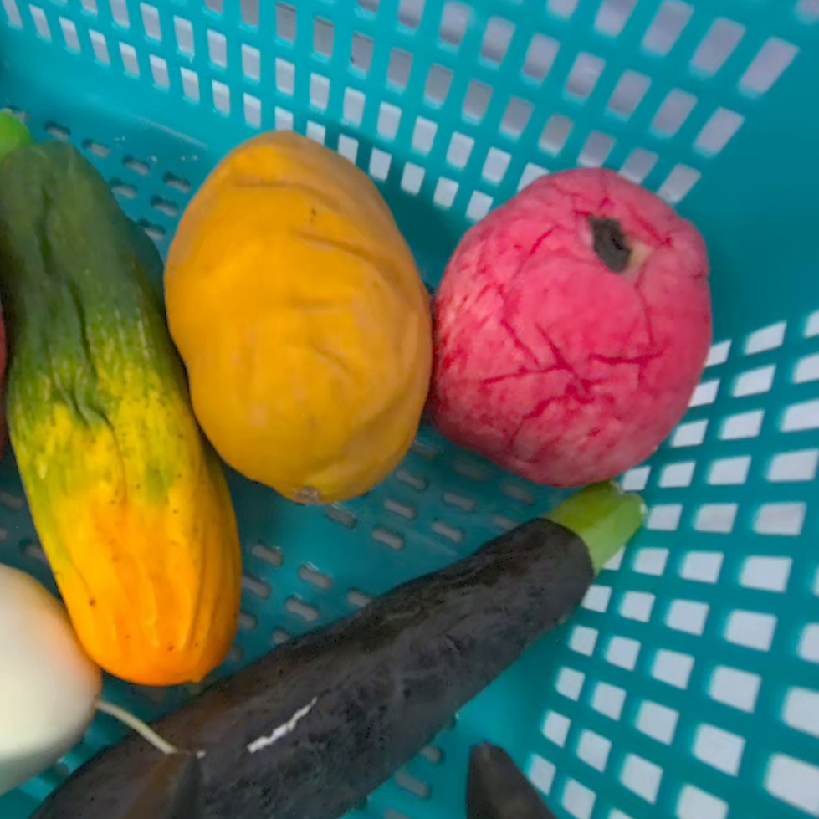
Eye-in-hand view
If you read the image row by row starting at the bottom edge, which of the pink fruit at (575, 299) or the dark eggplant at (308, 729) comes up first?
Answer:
the dark eggplant
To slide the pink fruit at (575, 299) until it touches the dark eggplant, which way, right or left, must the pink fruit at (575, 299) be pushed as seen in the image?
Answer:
left
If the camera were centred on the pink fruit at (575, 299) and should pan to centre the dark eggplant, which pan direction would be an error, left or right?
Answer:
right
